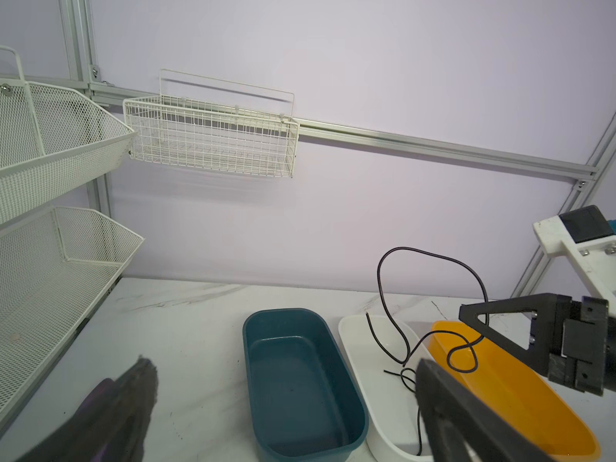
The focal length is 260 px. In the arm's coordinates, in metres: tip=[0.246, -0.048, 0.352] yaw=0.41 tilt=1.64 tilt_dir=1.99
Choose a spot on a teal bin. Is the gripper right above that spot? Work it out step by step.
Teal bin: at (309, 417)
Where the gripper would land: below the picture
Gap right in the picture ≈ 0.086 m
Gap up in the picture ≈ 0.203 m
Picture right, in the arm's axes = (cos(yaw), sin(yaw)) = (cos(0.41), sin(0.41)) = (0.917, 0.399)
Picture up, in the arm's axes = (-sin(yaw), cos(yaw)) = (-0.399, 0.917)
Move = gap right × picture right + gap up × picture up = 0.086 × (0.917, 0.399) + 0.203 × (-0.399, 0.917) = (-0.002, 0.220) m
Target = tip + move = (0.246, -0.048) + (-0.002, 0.220) = (0.244, 0.172) m
Length of the move = √((-0.002)² + 0.220²) = 0.220 m
Lined up (within 0.02 m)? 0.220 ≥ 0.02, so no
